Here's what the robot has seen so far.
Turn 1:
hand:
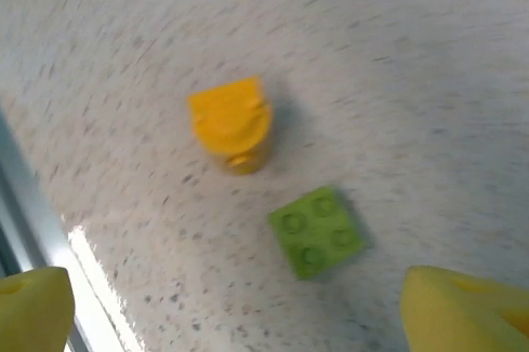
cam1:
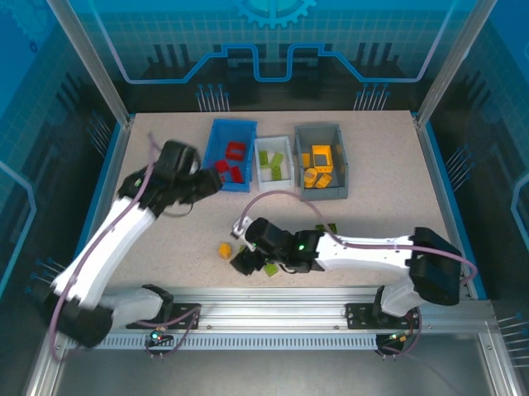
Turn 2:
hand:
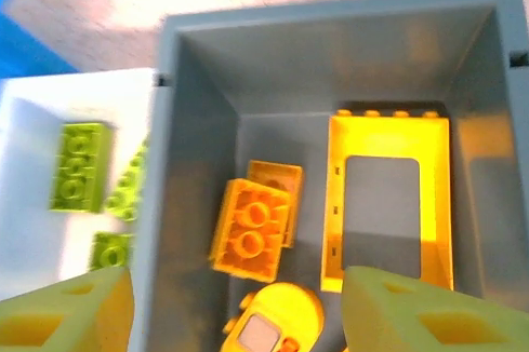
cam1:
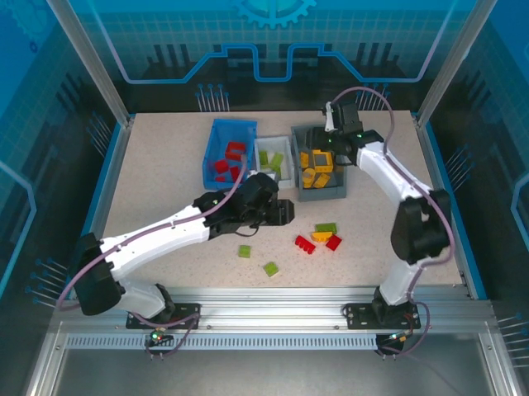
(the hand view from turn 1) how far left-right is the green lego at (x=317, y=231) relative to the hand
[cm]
3.6 cm to the right

